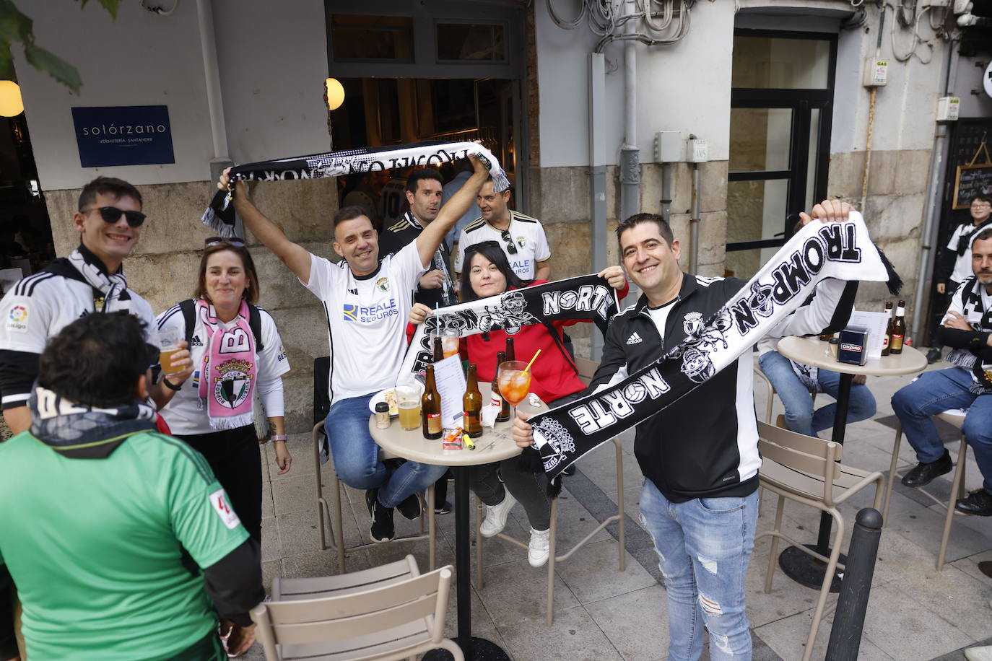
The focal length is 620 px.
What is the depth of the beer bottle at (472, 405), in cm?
275.0
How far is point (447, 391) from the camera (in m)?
2.705
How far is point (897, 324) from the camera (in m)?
3.611
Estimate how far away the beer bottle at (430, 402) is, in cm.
282.2
